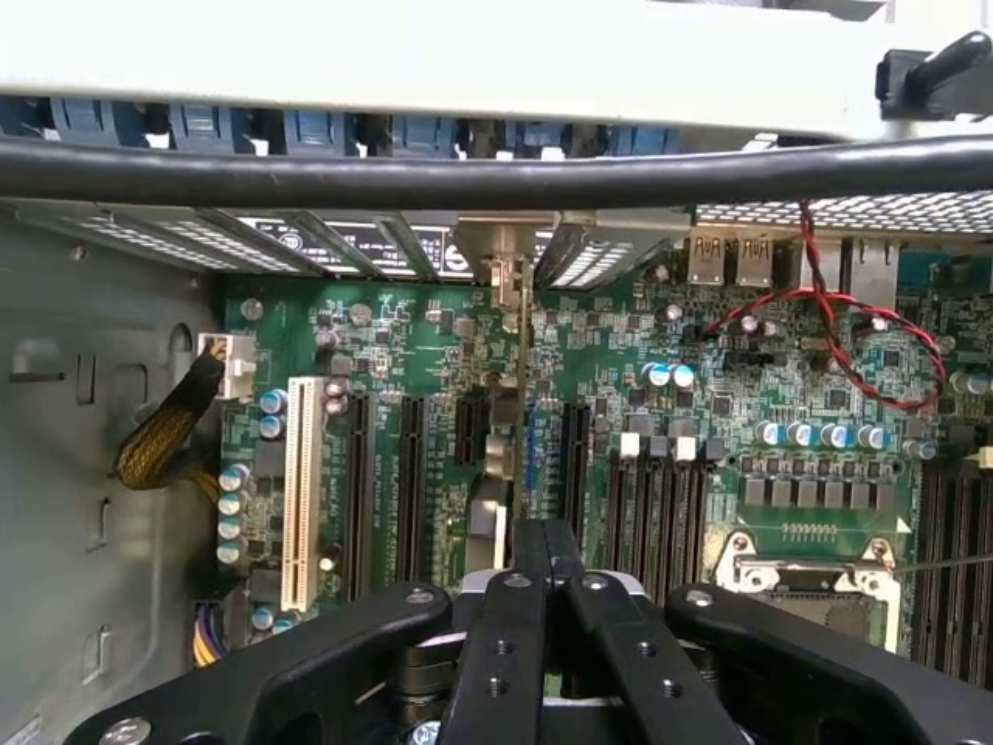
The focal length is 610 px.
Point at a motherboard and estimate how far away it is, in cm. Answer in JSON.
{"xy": [391, 441], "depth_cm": 23.6}
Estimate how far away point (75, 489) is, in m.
0.166
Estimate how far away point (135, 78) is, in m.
0.081
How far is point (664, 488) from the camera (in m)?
0.233
